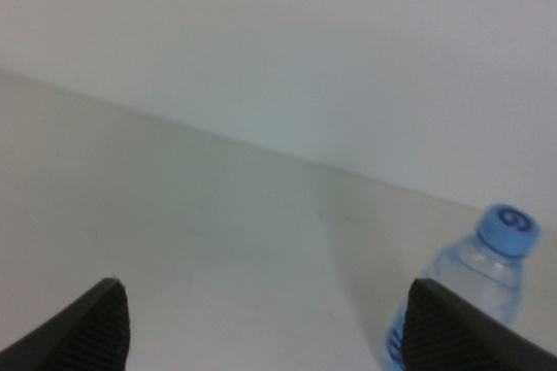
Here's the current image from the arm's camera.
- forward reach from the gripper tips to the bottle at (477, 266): 0.151 m
